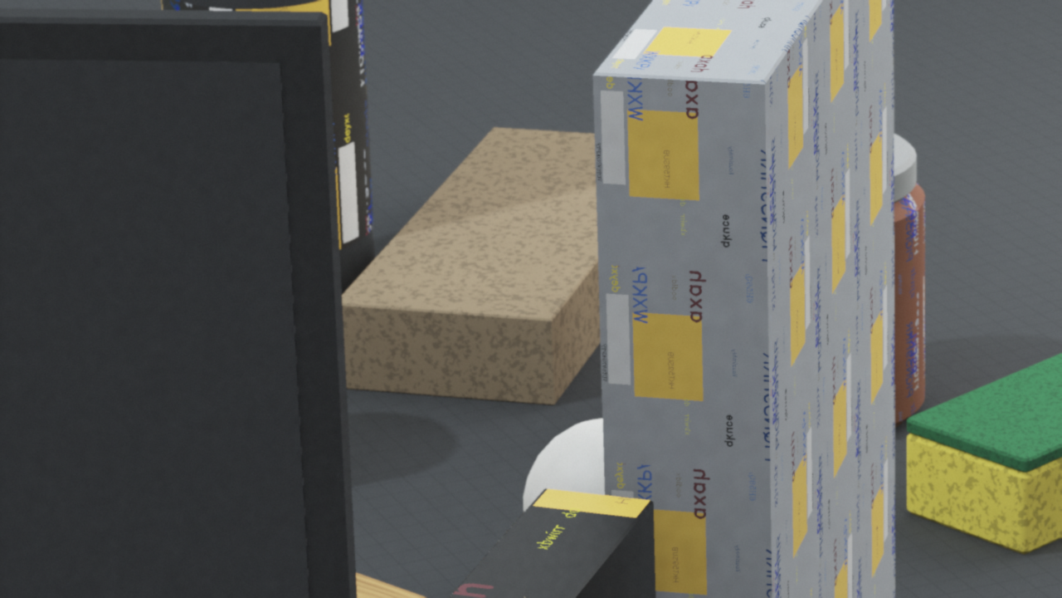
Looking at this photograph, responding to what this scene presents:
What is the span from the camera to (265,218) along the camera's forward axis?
0.93 meters

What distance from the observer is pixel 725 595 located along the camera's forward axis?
1.39 meters

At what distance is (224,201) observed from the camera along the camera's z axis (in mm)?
933

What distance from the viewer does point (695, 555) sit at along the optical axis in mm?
1389

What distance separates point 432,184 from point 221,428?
3.893ft

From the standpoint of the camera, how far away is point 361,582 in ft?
5.21

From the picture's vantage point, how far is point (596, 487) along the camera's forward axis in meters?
1.65

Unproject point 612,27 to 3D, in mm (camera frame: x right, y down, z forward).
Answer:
(44, -146, 2365)

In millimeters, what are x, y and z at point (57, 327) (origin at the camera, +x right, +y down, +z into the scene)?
(-102, 6, 949)

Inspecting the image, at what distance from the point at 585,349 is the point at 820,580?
45.5 centimetres

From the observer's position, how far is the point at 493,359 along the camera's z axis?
73.46 inches

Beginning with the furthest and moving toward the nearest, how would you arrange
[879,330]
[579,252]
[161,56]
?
[579,252] > [879,330] > [161,56]

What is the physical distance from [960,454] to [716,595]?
1.131ft

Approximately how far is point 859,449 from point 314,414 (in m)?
0.59

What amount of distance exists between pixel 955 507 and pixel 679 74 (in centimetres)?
43.6

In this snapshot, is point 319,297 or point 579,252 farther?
point 579,252

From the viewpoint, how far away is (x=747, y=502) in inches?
54.23

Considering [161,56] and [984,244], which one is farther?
[984,244]

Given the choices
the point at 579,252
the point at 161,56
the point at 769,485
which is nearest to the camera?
the point at 161,56

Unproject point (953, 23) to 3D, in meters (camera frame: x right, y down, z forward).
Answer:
(0.226, -0.147, 2.352)

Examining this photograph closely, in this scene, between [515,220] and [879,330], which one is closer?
[879,330]

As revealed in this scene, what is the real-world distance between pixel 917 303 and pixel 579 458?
220 millimetres

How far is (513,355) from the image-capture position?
1.86 m
